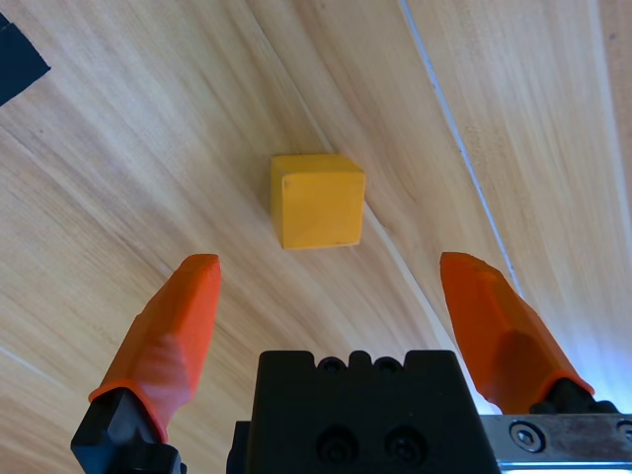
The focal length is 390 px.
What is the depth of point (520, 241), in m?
0.276
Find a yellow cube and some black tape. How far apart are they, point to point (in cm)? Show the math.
Yellow cube: pixel (316, 200), depth ≈ 18.2 cm
Black tape: pixel (15, 59), depth ≈ 16.3 cm
Gap in the image plane ≈ 14.1 cm
Depth gap = 18.2 - 16.3 = 1.9 cm
Distance = sqrt(gap in the image plane^2 + depth gap^2) = sqrt(14.1^2 + 1.9^2) = 14.2 cm
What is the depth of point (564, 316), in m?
0.326
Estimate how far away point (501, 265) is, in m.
0.282
